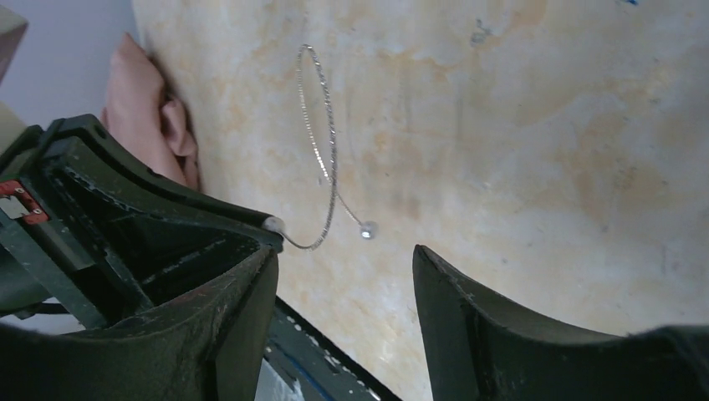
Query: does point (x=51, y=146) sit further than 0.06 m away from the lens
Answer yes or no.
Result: yes
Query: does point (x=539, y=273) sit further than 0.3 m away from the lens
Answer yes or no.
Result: no
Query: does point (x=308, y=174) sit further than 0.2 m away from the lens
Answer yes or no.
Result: yes
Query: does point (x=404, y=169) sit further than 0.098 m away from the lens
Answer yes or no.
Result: yes
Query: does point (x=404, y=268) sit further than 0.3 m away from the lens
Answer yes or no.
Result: no
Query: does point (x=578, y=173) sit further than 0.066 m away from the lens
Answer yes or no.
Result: yes
